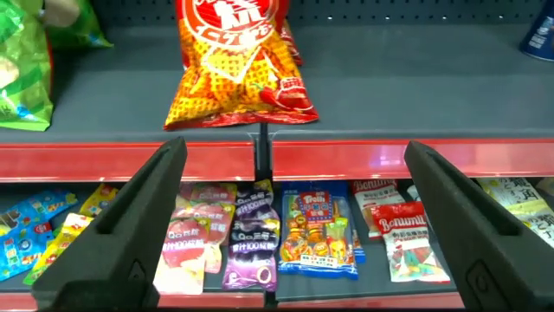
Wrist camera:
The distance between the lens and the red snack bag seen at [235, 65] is 216 millimeters.
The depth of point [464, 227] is 85 millimeters.
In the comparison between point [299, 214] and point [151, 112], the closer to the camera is point [151, 112].
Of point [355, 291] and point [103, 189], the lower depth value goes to point [355, 291].
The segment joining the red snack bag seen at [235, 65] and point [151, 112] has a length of 97 millimeters.
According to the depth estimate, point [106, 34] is 384 millimeters from the camera.
